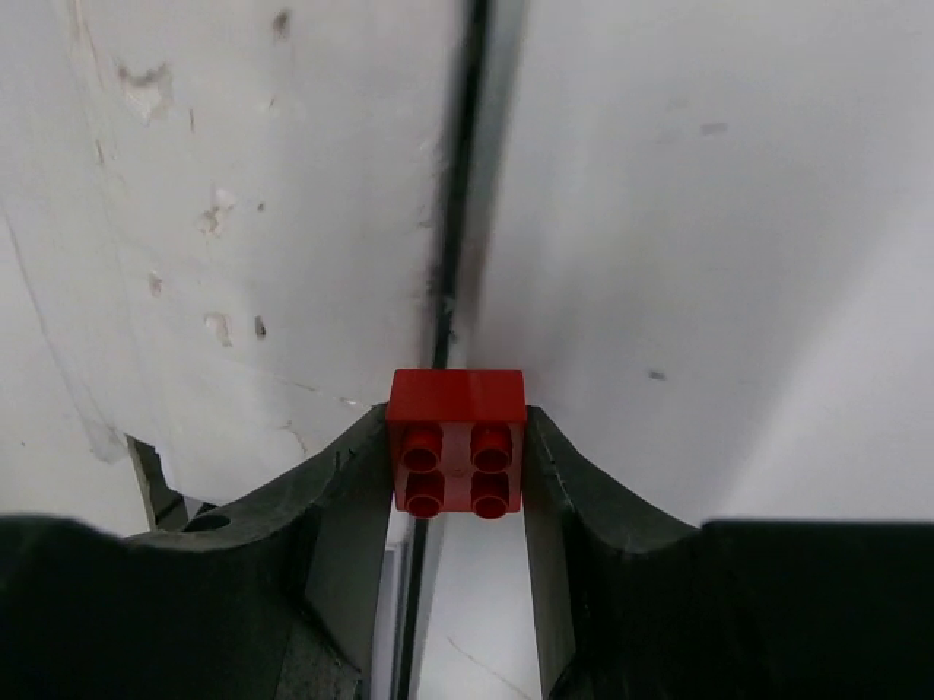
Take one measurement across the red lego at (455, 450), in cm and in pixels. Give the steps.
Real size ≈ 3.5 cm
Edge pixels: (455, 510), (457, 370)
Size in pixels = sqrt((457 - 455)^2 + (510 - 370)^2) = 140 px
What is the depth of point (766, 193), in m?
0.12
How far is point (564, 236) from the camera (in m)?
0.14
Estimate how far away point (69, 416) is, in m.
0.23
